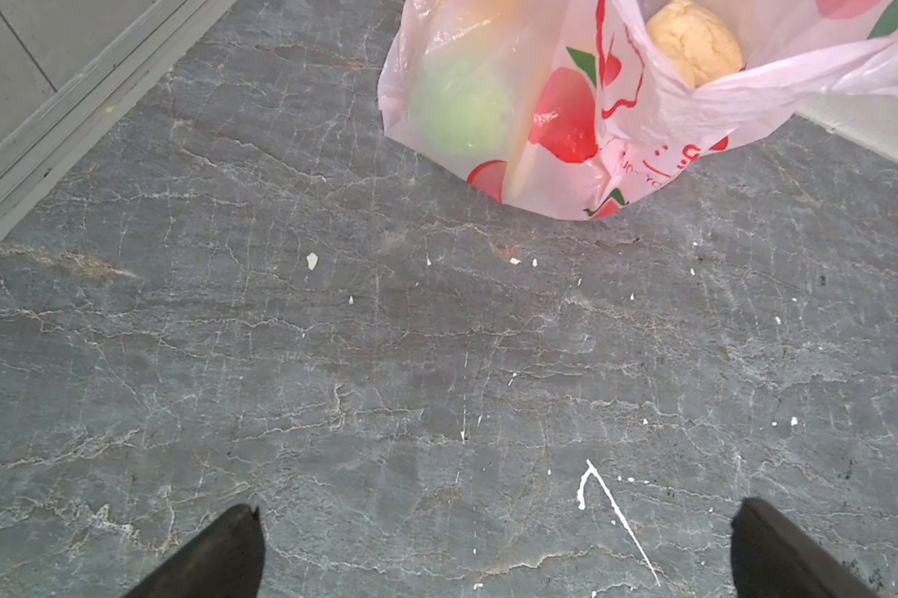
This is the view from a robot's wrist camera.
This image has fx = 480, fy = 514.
Query: Is the right half of the image free of the yellow fruit near 696,41?
Result: no
Query: Passing an item from the spot of the yellow fruit near 696,41 to the spot of the green ball, which image direction does it move: left or right?
Result: left
